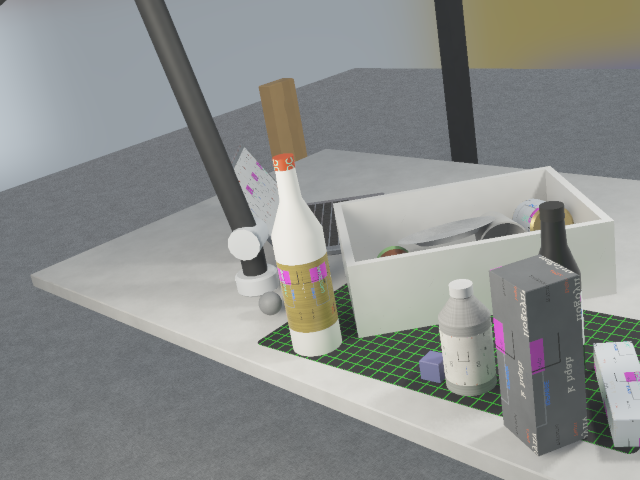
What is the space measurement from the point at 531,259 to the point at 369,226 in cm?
59.5

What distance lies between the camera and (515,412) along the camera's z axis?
3.137ft

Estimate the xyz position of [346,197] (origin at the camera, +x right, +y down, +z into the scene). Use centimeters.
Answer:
(6.1, -9.8, 190.1)

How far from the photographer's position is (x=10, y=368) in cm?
289.7

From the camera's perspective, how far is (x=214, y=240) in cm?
177.6

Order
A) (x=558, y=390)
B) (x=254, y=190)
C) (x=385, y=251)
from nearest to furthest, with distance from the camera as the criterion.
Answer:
(x=558, y=390)
(x=385, y=251)
(x=254, y=190)

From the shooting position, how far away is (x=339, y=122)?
5.540 m

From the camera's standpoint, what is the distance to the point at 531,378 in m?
0.896

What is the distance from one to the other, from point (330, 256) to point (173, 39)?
19.93 inches

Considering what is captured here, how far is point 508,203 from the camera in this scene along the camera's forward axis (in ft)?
4.931

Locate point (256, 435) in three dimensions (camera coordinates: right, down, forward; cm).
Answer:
(-17.5, 53.7, 226.4)

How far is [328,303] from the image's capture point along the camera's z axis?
1214mm

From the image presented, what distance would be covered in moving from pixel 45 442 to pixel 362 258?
1366 mm

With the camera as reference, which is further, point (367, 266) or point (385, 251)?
point (385, 251)

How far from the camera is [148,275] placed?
1649 mm

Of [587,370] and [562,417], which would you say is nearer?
[562,417]

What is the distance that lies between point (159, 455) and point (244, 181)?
96.0 centimetres
